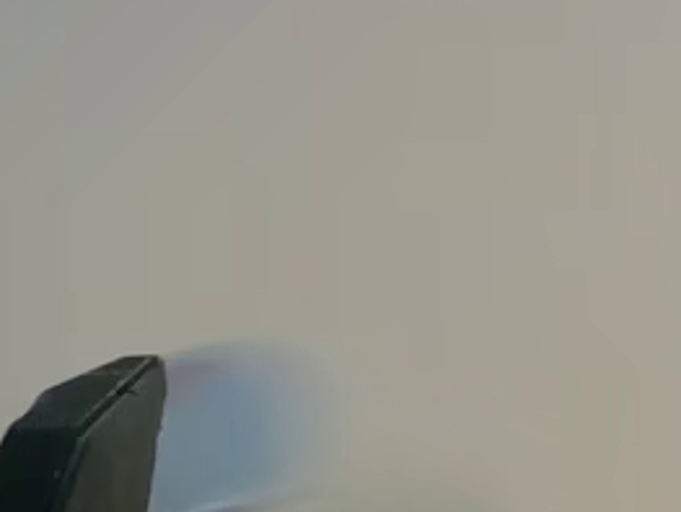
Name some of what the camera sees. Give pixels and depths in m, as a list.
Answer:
- cap [226, 435]: 0.260 m

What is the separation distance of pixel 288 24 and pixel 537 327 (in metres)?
0.174

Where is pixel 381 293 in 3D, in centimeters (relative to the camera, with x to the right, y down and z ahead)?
(1.1, 1.1, 29.3)

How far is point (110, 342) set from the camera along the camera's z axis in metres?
0.287

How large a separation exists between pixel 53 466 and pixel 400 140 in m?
0.257

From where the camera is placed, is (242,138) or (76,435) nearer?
(76,435)

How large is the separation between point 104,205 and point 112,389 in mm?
225

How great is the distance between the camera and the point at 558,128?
342 mm

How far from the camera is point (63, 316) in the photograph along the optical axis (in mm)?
296

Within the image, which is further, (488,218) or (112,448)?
(488,218)

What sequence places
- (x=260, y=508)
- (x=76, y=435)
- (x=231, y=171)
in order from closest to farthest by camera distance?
(x=76, y=435), (x=260, y=508), (x=231, y=171)

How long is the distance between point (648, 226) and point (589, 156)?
3.6 cm

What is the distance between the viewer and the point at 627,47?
1.218 ft

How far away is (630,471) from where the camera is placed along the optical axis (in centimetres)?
24.6

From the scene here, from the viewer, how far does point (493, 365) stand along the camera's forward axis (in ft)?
0.894

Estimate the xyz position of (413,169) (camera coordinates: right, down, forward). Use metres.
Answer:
(0.023, -0.028, 0.332)

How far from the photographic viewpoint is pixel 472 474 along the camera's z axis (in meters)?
0.248

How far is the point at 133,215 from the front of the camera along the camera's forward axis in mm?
326
